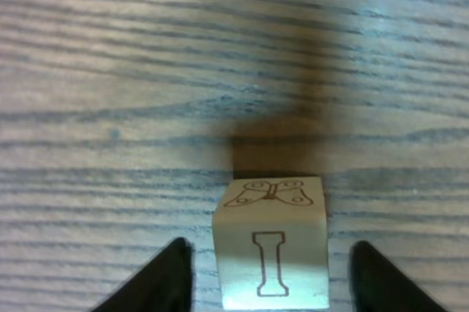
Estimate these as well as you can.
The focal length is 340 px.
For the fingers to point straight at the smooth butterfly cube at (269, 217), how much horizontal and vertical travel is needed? 0.2 cm left / 1.7 cm up
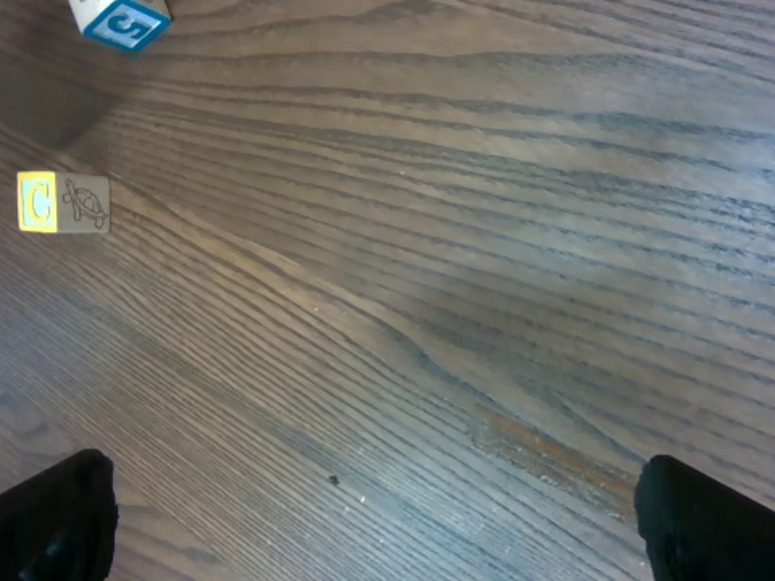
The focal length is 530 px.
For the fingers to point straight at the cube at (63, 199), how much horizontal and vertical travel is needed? 16.0 cm left / 0.5 cm up
